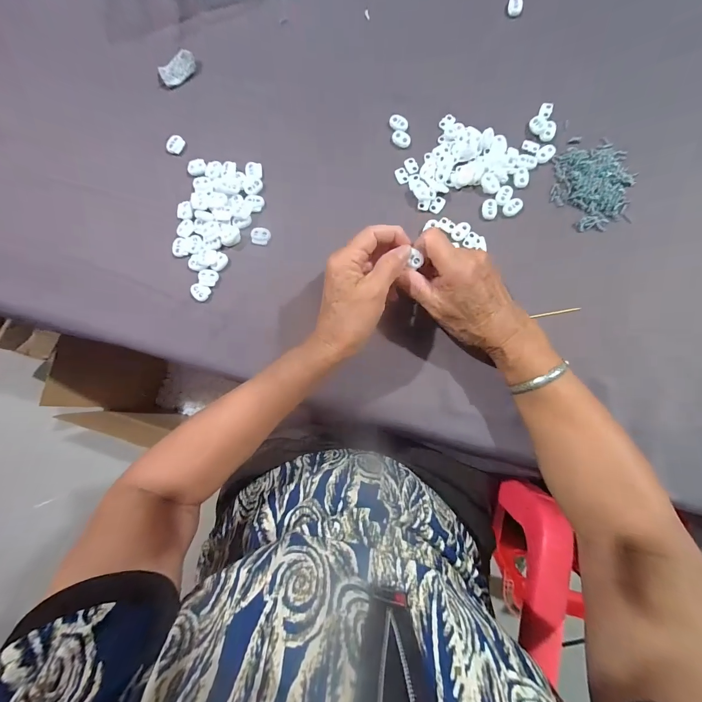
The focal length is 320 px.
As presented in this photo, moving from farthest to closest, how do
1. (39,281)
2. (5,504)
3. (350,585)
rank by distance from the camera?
1. (5,504)
2. (39,281)
3. (350,585)

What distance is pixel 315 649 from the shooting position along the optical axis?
18.0 cm

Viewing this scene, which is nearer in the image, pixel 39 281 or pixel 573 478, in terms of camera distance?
pixel 573 478

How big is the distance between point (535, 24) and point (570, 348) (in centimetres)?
51.2

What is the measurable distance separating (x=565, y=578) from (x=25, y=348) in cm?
112.0

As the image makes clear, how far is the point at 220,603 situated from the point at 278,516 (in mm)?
116

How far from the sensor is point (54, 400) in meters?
0.635

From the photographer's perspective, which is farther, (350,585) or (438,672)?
(350,585)

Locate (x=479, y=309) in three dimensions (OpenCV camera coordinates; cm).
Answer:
(11.2, -3.7, 27.6)

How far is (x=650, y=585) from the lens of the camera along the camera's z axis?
23.5 centimetres

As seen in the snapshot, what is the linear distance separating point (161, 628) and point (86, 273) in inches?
37.99

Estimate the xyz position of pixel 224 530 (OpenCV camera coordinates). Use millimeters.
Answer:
(-144, 204, 360)

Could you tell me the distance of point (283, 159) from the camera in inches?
17.86

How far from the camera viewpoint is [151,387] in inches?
34.42

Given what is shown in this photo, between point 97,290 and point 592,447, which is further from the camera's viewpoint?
point 97,290

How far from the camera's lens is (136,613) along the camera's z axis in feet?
0.612

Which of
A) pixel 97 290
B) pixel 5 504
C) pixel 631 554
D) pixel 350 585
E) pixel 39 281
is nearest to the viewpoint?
pixel 350 585

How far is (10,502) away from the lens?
1.070 meters

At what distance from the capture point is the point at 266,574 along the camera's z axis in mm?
222

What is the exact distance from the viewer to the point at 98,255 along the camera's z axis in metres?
0.860

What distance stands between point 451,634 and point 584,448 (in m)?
0.179

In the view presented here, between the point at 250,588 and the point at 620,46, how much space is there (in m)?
0.770

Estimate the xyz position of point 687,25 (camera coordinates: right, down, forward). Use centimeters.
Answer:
(41.6, -40.2, 39.0)
